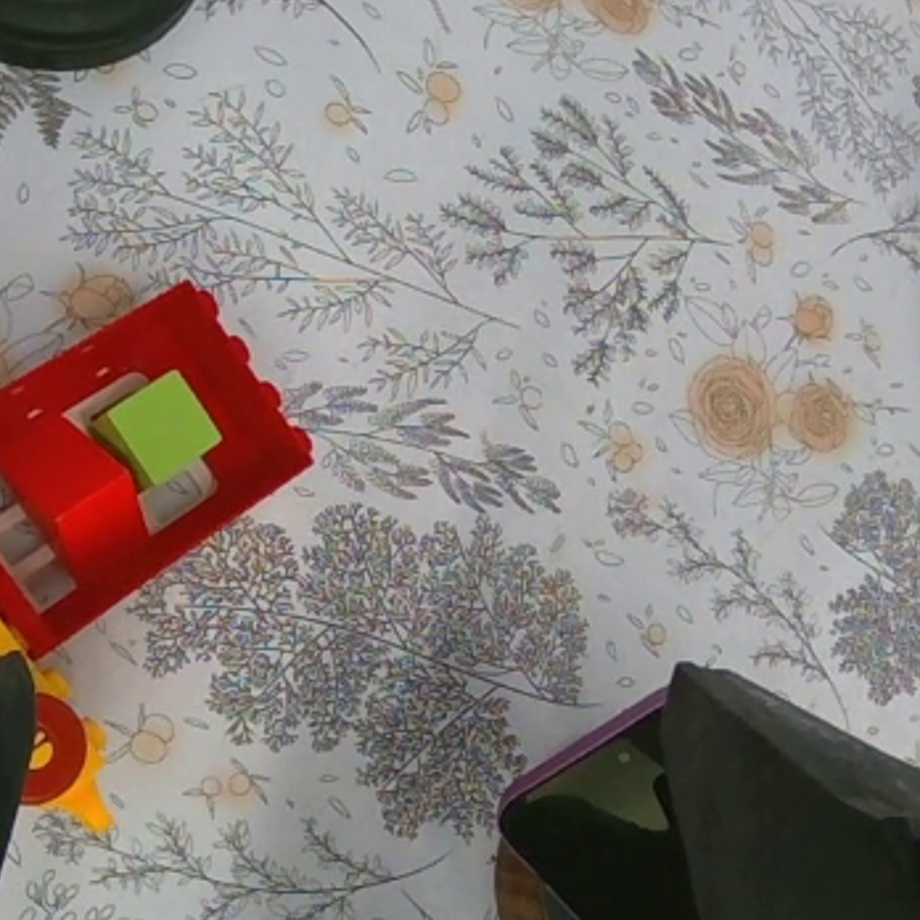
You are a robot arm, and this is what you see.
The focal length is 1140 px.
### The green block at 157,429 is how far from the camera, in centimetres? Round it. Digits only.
32

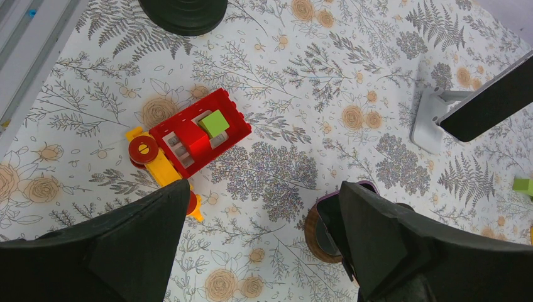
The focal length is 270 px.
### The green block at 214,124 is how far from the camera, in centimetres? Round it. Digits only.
31

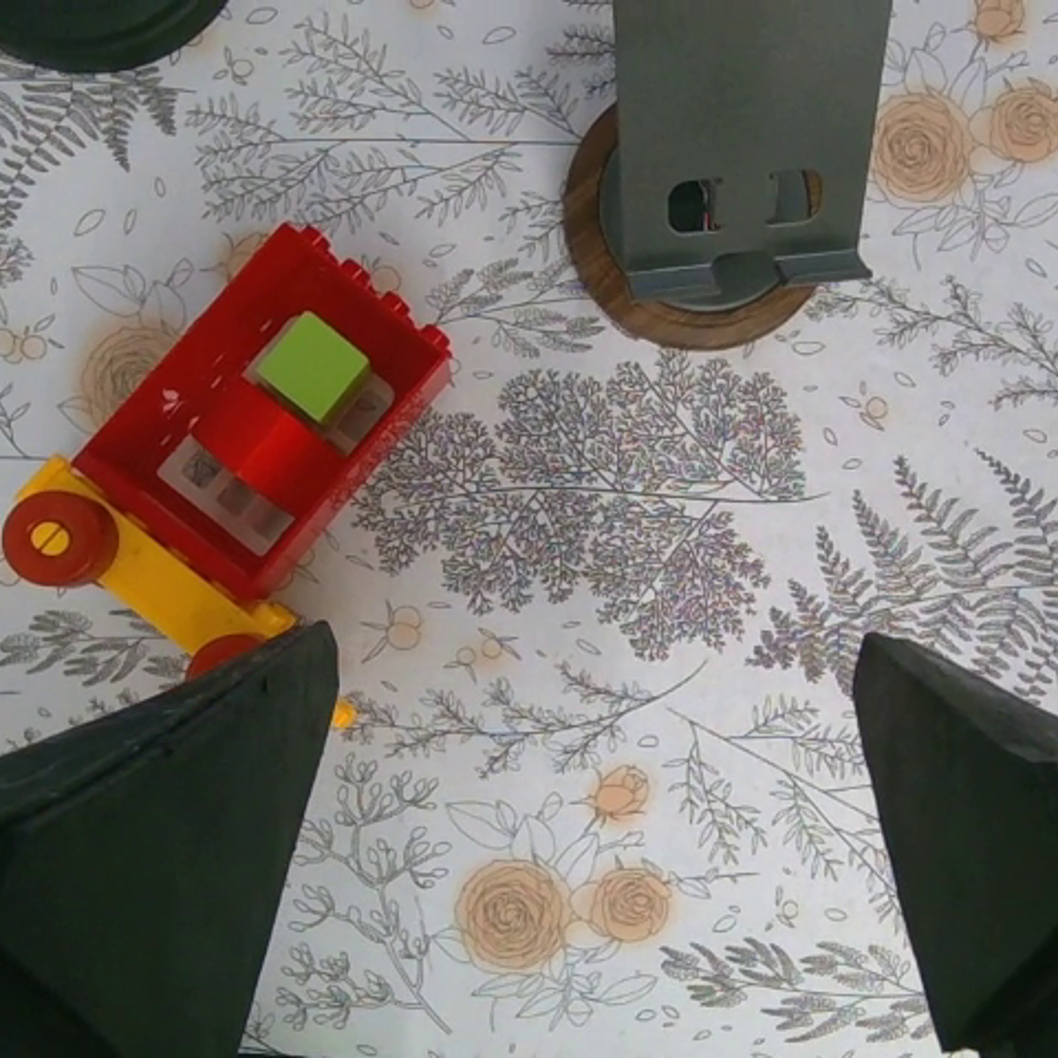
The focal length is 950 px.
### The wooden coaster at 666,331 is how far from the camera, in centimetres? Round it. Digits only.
32

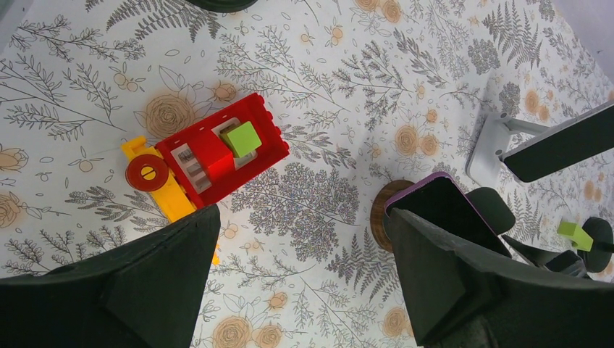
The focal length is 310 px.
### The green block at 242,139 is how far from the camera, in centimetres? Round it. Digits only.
28

